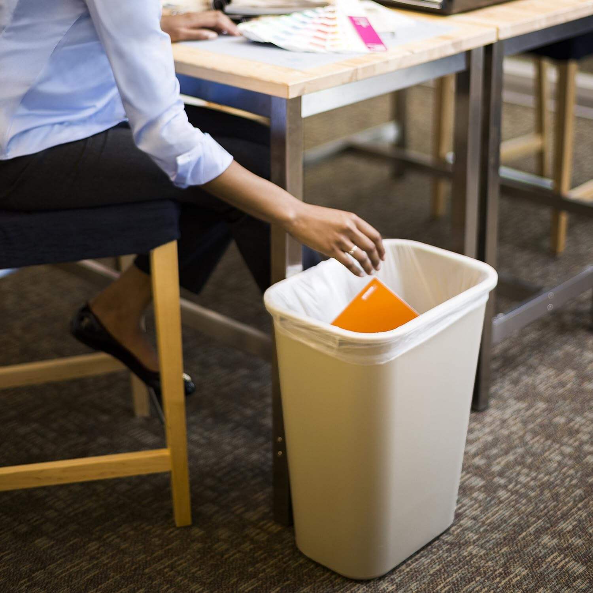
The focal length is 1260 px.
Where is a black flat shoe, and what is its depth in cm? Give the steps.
Position in the image: (114, 348)
Endpoints: (72, 318), (186, 395)
Span in the image = √((186 - 72)² + (395 - 318)²) = 138 px
Actual span ≈ 26.2 cm
Depth = focal length × actual span / span in the image = 1260 × 26.2 / 138 = 239.2 cm
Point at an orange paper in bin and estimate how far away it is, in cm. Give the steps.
Position in the image: (374, 310)
Endpoints: (333, 320), (409, 305)
Span in the image = √((409 - 333)² + (320 - 305)²) = 77 px
Actual span ≈ 12.9 cm
Depth = focal length × actual span / span in the image = 1260 × 12.9 / 77 = 211.1 cm
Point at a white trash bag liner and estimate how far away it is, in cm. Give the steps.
Position in the image: (399, 272)
Endpoints: (274, 321), (497, 278)
Span in the image = √((497 - 274)² + (321 - 278)²) = 227 px
Actual span ≈ 38.0 cm
Depth = focal length × actual span / span in the image = 1260 × 38.0 / 227 = 210.9 cm
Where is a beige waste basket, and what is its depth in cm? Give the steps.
Position in the image: (378, 405)
Endpoints: (352, 576), (402, 239)
Span in the image = √((402 - 352)² + (576 - 239)²) = 341 px
Actual span ≈ 55.9 cm
Depth = focal length × actual span / span in the image = 1260 × 55.9 / 341 = 206.6 cm
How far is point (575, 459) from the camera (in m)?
2.416
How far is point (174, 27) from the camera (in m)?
2.246
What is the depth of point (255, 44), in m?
2.211
